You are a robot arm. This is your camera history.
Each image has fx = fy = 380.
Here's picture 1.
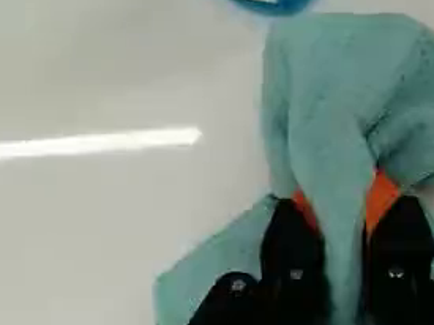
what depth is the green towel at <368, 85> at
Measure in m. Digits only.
0.134
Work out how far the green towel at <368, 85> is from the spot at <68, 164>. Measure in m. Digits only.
0.207
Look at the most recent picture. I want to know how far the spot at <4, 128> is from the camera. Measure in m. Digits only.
0.307
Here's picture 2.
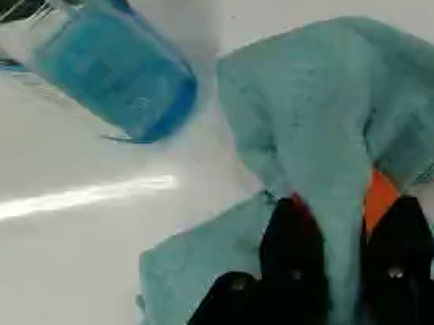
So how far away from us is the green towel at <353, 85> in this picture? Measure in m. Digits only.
0.131
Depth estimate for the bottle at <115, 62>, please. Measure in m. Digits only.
0.199
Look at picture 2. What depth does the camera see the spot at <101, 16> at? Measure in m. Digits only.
0.182
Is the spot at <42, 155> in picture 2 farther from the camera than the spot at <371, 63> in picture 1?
Yes
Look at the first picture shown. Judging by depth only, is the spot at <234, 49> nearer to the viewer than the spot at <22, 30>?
Yes
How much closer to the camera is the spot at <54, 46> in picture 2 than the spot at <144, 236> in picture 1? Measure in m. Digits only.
0.069
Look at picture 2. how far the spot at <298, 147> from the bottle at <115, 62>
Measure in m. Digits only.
0.109
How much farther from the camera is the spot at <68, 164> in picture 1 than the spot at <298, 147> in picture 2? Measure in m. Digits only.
0.150
